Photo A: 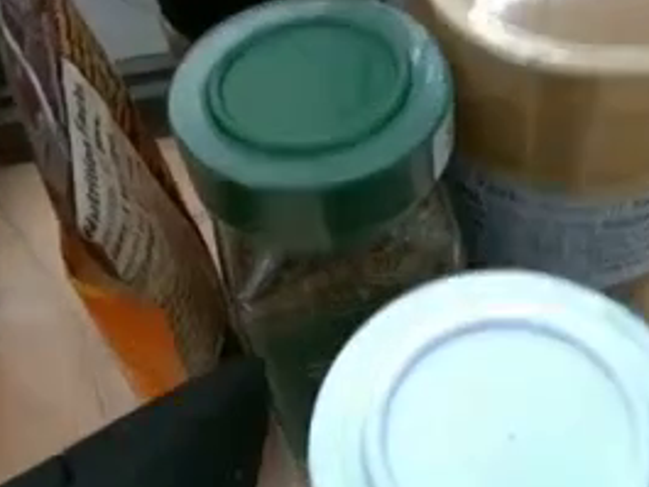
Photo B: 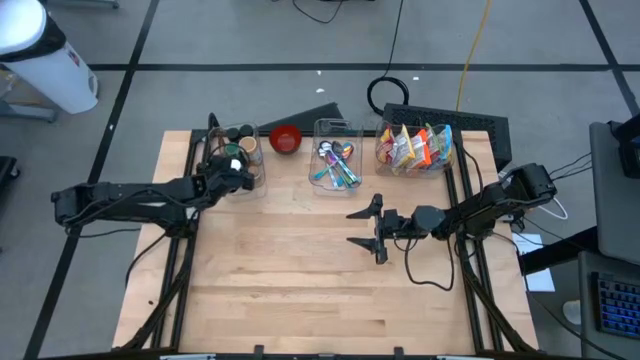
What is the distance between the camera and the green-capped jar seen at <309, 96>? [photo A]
roughly 4.7 inches
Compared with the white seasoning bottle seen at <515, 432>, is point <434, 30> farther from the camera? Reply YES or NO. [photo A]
YES
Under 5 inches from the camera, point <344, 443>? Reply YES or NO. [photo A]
YES
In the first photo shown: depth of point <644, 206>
roughly 5.4 inches
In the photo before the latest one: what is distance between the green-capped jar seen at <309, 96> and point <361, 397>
roughly 1.9 inches
